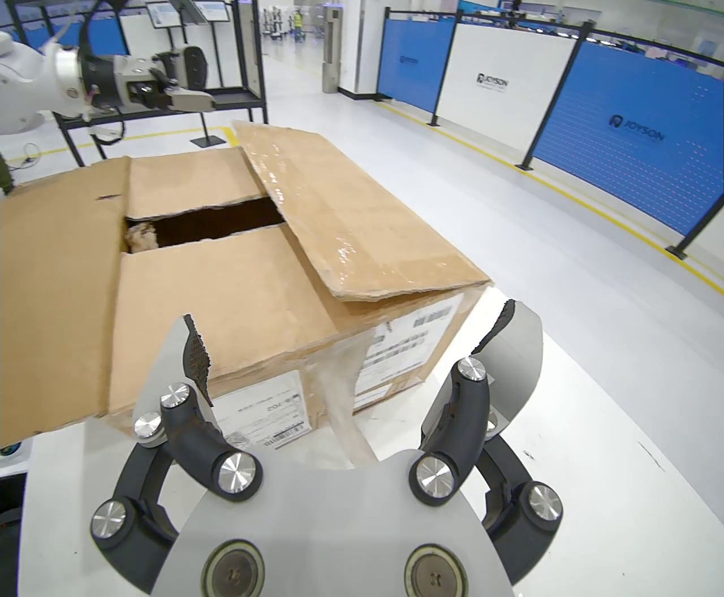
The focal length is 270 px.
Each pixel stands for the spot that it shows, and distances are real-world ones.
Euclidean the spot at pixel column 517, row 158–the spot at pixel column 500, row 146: 0.25 meters.
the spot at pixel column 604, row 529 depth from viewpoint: 0.22 meters.
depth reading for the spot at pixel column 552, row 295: 1.32 meters.
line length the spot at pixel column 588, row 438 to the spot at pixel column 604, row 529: 0.08 meters.
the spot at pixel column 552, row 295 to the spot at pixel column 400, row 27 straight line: 3.79 meters.
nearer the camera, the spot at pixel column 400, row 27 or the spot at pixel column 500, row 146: The spot at pixel column 500, row 146.
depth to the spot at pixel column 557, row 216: 1.87 meters.
